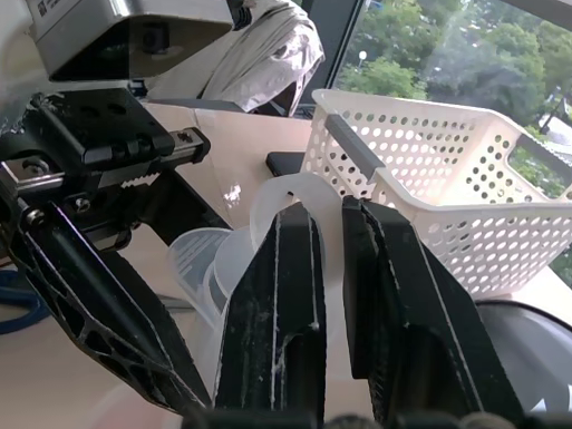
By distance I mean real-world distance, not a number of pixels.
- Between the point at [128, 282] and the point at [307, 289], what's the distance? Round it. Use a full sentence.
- The vector from the point at [128, 282] to the point at [307, 289] has a length of 7 centimetres.
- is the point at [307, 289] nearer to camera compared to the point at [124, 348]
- yes
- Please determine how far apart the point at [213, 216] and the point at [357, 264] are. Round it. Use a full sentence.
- The vector from the point at [213, 216] to the point at [357, 264] has a length of 11 centimetres.
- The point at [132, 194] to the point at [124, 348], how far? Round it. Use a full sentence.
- The segment joining the point at [132, 194] and the point at [124, 348] has a length of 7 centimetres.
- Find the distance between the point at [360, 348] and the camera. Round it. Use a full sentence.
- The point at [360, 348] appears at a camera distance of 8 centimetres.
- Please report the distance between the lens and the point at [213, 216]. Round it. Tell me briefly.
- The depth of the point at [213, 216] is 18 centimetres.
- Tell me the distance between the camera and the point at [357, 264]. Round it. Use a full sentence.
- The estimated depth of the point at [357, 264] from the camera is 8 centimetres.
